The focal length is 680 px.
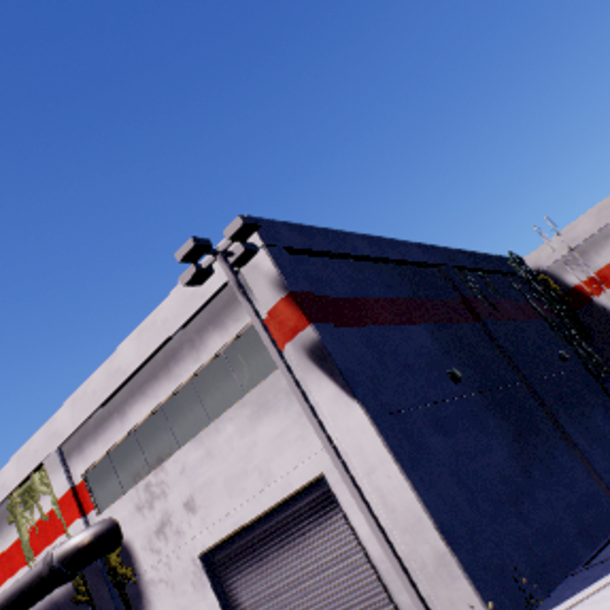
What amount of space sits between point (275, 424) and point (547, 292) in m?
21.3

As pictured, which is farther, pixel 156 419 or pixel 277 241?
pixel 156 419

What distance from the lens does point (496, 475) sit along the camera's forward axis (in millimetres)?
19259

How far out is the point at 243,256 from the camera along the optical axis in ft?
55.7

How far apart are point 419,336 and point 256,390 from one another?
6016 millimetres

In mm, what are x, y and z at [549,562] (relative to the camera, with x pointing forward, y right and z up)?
(18268, 5723, -6284)

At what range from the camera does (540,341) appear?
99.0 feet

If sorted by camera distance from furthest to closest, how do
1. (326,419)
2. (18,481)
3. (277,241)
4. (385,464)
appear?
(18,481) > (277,241) > (326,419) > (385,464)

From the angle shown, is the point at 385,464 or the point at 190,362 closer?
the point at 385,464

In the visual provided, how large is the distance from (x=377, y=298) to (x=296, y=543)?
296 inches

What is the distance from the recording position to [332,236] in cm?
2108

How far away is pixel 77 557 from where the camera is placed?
2044 centimetres

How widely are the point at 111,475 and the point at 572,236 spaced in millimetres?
24763

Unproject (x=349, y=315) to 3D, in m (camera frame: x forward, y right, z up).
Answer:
(19.10, 1.03, -0.29)

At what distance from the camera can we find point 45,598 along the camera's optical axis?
23.1 metres

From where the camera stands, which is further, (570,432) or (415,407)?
(570,432)

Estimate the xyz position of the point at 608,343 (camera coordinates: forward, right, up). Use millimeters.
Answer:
(34525, 13535, -1728)

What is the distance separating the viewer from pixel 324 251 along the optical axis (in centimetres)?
2003

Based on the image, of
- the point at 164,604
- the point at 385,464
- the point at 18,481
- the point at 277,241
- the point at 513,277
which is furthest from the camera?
the point at 513,277

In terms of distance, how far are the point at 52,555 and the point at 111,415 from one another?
4818 millimetres

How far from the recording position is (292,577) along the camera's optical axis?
1775 centimetres

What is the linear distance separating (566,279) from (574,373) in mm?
6506

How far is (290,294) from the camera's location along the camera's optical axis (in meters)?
17.2
